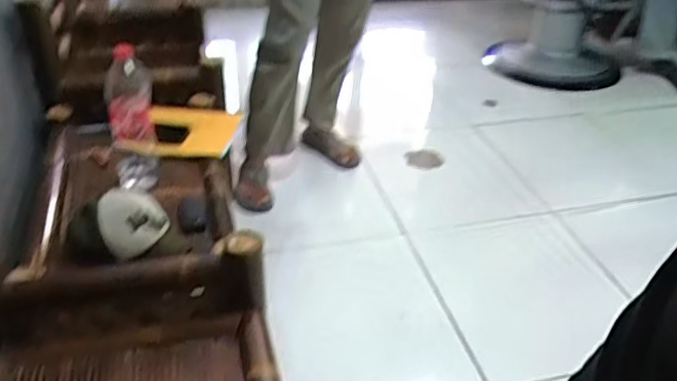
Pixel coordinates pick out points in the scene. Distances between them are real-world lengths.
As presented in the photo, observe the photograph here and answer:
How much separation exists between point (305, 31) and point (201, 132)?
0.403 m

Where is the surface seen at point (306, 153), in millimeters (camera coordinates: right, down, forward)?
(-98, -114, 1926)

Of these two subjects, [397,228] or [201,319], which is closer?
[201,319]

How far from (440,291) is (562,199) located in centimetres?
50.3

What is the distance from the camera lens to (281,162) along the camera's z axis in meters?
1.916

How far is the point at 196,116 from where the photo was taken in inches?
57.73

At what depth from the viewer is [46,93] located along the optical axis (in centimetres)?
154.8

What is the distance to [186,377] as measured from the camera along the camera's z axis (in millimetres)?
1012

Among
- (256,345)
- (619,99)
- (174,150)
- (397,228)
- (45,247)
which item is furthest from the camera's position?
(619,99)

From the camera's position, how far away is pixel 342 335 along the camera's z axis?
201.9 centimetres

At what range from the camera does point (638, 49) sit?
8.626 ft

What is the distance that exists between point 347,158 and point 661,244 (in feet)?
3.520

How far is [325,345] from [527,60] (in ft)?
4.069

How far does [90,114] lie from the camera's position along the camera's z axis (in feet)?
4.731

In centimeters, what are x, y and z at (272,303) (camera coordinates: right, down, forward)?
(-21.1, 36.1, 202.0)

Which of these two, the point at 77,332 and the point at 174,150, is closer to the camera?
the point at 77,332

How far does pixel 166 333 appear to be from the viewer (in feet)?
3.693

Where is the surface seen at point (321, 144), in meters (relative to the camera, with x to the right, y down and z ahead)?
(-0.058, -0.155, 2.158)

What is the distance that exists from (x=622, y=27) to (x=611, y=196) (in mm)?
970

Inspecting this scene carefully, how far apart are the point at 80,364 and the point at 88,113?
2.078 ft

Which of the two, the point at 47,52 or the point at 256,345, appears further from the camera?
the point at 47,52

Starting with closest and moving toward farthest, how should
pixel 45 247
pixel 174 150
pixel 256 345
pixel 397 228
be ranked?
pixel 256 345
pixel 45 247
pixel 174 150
pixel 397 228

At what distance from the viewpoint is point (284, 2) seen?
151.5cm
